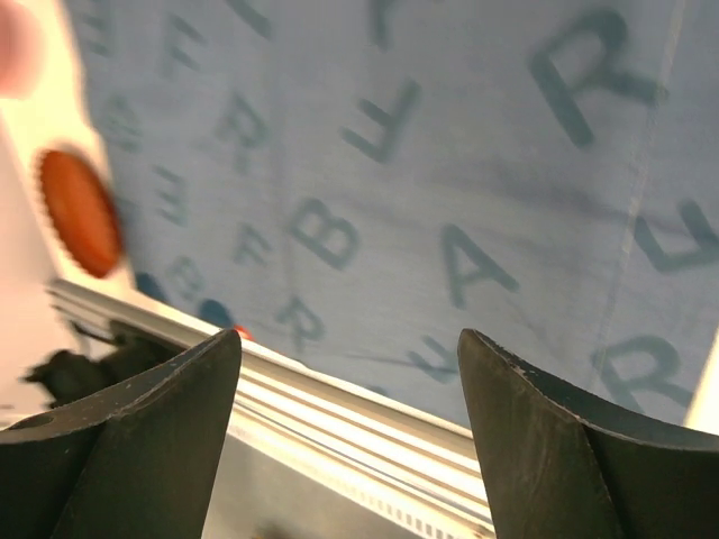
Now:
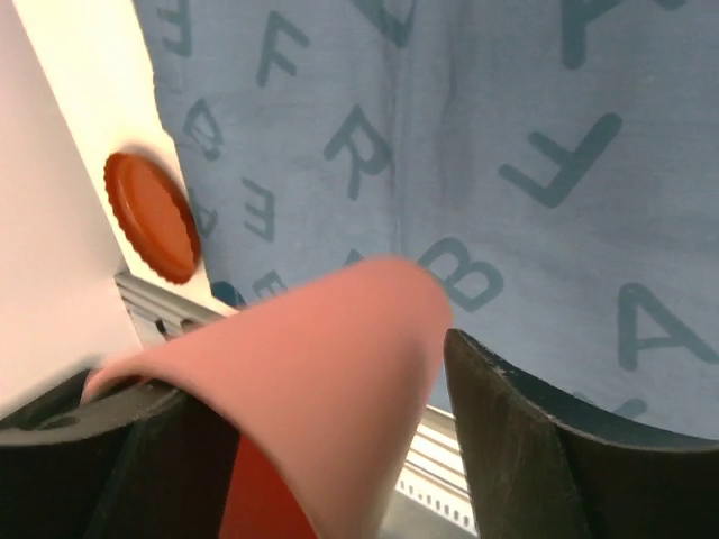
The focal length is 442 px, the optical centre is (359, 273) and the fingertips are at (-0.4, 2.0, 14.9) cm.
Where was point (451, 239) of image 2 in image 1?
[314, 201]
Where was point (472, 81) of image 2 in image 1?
[316, 62]
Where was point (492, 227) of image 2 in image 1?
[343, 186]
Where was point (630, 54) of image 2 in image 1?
[417, 34]
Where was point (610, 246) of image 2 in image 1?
[428, 193]
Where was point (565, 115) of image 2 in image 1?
[381, 83]
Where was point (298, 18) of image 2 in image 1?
[193, 21]
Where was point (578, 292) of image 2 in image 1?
[412, 238]
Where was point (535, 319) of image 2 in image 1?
[386, 269]
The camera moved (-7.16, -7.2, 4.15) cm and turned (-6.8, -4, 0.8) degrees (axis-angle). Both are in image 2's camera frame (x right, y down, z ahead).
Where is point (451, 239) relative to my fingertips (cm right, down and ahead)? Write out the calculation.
Match in image 1: (314, 201)
Lens distortion: small
Corrected for the turn = (314, 201) rotated by (6.8, 4, -0.8) degrees = (343, 147)
Disparity in x = 343 - 451 = -108 px
Pixels from centre = 343 - 359 = -16 px
Depth = (focal length * move right - pixels from centre * move ahead) / disparity = (442 * (-7.16) - (-16) * 4.15) / (-108) = (-3164.72 - (-66.4)) / (-108) = -3098.32 / (-108) = 28.7 cm
Right of the camera = (x - centre x) * depth / focal length = (451 - 359) * 28.7 / 442 = 6.0 cm
Down from the camera = (y - centre y) * depth / focal length = (239 - 273) * 28.7 / 442 = -2.2 cm
From the fingertips = (right, down, depth) - fingertips = (6.0, -2.2, 28.7) - (-0.4, 2.0, 14.9) = (6.4, -4.2, 13.8) cm
Would the fingertips close on that exact spot? no
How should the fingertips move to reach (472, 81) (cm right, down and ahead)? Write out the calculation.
Match in image 1: (316, 62)
Lens distortion: small
Corrected for the turn = (316, 62) rotated by (6.8, 4, -0.8) degrees = (342, -5)
Disparity in x = 342 - 472 = -130 px
Pixels from centre = 342 - 359 = -17 px
Depth = (focal length * move right - pixels from centre * move ahead) / disparity = (442 * (-7.16) - (-17) * 4.15) / (-130) = (-3164.72 - (-70.55)) / (-130) = -3094.17 / (-130) = 23.8 cm
Right of the camera = (x - centre x) * depth / focal length = (472 - 359) * 23.8 / 442 = 6.1 cm
Down from the camera = (y - centre y) * depth / focal length = (81 - 273) * 23.8 / 442 = -10.3 cm
From the fingertips = (right, down, depth) - fingertips = (6.1, -10.3, 23.8) - (-0.4, 2.0, 14.9) = (6.5, -12.3, 8.9) cm
Would the fingertips close on that exact spot? no
